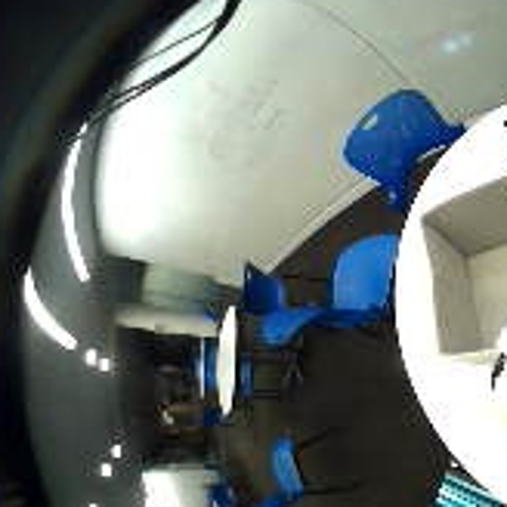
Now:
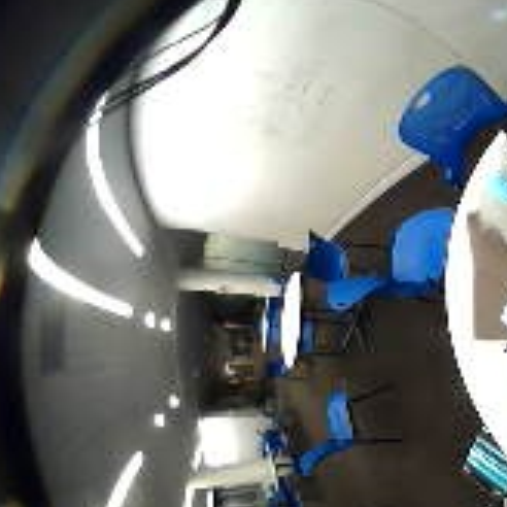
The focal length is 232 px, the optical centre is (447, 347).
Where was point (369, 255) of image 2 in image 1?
[307, 286]
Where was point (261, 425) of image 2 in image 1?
[206, 478]
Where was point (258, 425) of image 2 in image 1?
[203, 478]
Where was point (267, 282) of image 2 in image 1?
[202, 321]
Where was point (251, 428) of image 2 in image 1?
[197, 482]
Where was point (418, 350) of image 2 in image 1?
[365, 388]
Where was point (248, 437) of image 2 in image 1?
[195, 492]
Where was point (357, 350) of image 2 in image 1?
[298, 392]
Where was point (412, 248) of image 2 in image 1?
[353, 276]
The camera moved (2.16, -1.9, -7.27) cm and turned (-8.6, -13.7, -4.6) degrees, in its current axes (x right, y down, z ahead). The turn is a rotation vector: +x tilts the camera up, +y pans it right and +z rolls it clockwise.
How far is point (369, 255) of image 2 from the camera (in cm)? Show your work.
In image 1: (307, 286)
Lens distortion: too large to triangulate
Estimated depth ≈ 252.9 cm
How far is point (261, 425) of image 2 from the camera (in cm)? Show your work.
In image 1: (206, 478)
Lens distortion: too large to triangulate
Estimated depth ≈ 564.8 cm
